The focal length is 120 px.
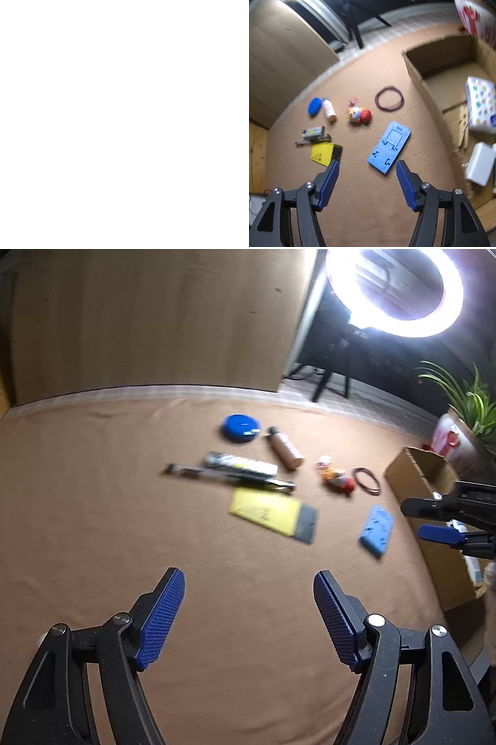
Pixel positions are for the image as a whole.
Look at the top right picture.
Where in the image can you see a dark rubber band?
[389, 101]

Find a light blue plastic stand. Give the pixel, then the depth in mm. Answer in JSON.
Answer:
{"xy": [389, 147], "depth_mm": 171}

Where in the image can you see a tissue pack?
[482, 104]

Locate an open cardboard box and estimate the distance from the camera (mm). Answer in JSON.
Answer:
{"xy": [423, 83], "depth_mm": 119}

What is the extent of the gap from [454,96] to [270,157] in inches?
26.88

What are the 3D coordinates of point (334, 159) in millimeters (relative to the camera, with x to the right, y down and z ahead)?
(-75, 69, 213)

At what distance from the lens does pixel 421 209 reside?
0.053 meters

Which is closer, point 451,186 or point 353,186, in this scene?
point 451,186

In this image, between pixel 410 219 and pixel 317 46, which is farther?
pixel 317 46

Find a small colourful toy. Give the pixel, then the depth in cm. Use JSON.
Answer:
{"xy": [360, 114], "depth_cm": 20.4}

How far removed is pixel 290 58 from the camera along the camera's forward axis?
0.269 m

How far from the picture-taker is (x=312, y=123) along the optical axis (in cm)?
28.1

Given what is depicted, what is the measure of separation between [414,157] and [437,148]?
35 millimetres

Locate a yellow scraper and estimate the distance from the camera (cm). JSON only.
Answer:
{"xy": [325, 151], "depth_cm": 22.9}

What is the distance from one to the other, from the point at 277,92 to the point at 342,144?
387mm

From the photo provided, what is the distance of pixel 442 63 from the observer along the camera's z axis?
166 millimetres

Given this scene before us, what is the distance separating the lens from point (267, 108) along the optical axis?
38.3 cm

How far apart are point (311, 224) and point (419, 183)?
0.077 metres

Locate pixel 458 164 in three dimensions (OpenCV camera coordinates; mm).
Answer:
(91, 40, 93)

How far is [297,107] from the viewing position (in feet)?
1.158

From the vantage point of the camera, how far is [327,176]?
8.4cm

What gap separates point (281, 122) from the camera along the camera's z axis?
1.307ft
